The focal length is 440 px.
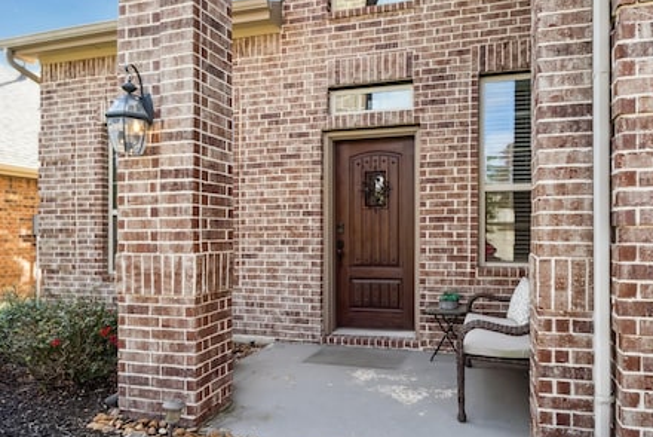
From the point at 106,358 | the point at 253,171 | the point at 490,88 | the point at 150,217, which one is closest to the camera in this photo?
the point at 150,217

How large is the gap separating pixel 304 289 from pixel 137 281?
210 cm

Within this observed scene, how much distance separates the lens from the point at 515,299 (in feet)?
10.6

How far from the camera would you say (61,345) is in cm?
332

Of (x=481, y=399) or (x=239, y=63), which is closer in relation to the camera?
(x=481, y=399)

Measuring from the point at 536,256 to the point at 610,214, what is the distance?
1.23 feet

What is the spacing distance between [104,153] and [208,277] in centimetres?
378

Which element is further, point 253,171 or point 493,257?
point 253,171

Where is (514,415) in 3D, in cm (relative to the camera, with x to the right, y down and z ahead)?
(117, 122, 260)

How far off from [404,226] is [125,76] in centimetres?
276

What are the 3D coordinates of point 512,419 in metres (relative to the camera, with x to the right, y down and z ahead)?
(1.13, 1.22, 2.55)

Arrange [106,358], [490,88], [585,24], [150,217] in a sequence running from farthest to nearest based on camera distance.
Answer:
[490,88] → [106,358] → [150,217] → [585,24]

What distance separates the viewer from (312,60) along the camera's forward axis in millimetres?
4683

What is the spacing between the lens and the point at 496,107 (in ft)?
13.5

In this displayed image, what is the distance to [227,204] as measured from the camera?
3.03 m

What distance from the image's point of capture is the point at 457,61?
13.5 ft

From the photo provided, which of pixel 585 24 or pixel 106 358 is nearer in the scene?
pixel 585 24

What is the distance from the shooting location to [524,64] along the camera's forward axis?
153 inches

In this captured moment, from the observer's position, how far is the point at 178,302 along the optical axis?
2.72m

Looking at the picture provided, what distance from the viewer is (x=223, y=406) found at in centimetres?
293

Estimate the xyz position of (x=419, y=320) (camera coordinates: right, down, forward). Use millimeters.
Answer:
(923, 1004, 4242)

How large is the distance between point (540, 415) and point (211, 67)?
8.92 ft

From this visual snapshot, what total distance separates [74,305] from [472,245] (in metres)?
3.42
